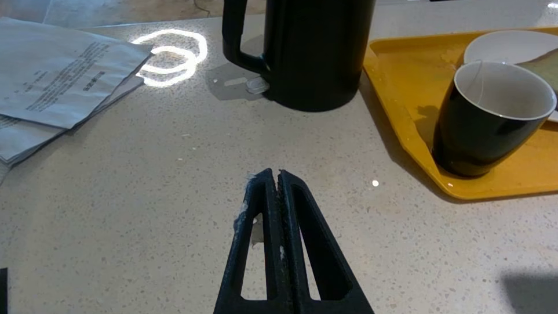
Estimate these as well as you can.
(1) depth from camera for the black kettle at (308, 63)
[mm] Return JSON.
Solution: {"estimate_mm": 445}
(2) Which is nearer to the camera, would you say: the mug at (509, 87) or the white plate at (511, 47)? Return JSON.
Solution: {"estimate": "mug"}
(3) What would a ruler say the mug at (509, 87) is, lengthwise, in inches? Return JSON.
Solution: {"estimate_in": 4.7}
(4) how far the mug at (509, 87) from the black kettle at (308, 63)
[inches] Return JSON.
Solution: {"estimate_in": 8.4}
